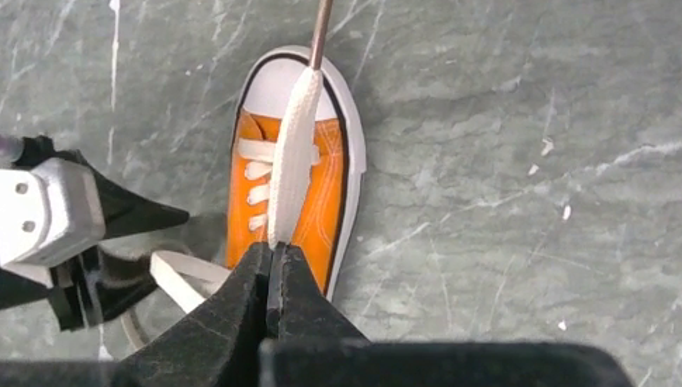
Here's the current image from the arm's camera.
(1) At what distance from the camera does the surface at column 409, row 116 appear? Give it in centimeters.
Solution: 40.2 centimeters
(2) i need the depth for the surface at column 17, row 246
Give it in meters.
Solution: 0.277 meters
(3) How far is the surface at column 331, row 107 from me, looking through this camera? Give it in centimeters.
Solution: 38.1 centimeters
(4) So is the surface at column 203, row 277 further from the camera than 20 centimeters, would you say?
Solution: Yes
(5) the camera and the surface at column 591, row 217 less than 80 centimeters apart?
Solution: Yes
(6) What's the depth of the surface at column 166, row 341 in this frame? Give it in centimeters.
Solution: 8.5 centimeters
